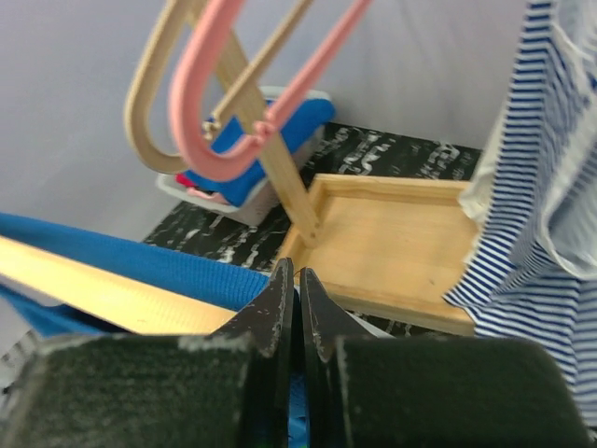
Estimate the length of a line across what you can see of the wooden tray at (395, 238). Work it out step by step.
Real size ≈ 28.9 cm
Edges: (281, 248), (464, 258)
Apparent size = √((464 − 281)² + (258 − 248)²) = 183 px
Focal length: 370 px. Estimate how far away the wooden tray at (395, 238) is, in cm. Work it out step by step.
Depth = focal length × real size / apparent size = 370 × 28.9 / 183 = 58.4 cm
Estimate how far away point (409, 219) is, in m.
0.630
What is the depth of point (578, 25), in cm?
27.1
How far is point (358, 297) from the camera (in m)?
0.525
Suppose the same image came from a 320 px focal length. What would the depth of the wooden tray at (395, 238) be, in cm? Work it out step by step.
Depth = focal length × real size / apparent size = 320 × 28.9 / 183 = 50.5 cm
